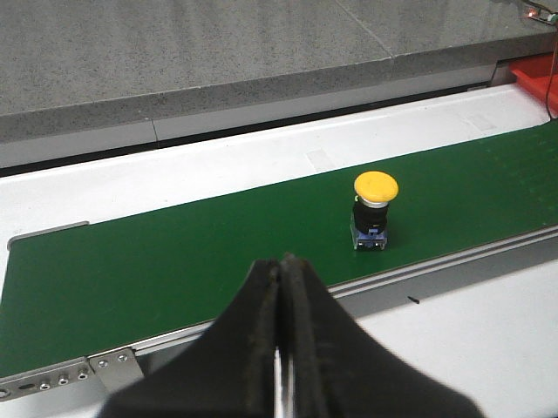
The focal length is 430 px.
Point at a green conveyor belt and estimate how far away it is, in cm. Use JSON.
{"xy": [91, 289], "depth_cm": 39.1}
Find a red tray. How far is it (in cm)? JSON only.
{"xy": [532, 70], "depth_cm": 75.7}
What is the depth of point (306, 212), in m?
0.46
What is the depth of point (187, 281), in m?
0.40
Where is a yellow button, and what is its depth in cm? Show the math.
Location: (375, 186)
Edges: (354, 187), (398, 187)
Apparent size = 398 - 354 = 44 px
Actual size ≈ 3.8 cm
Depth = focal length · actual size / apparent size = 430 · 3.8 / 44 = 37.1 cm
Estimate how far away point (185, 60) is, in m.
0.65
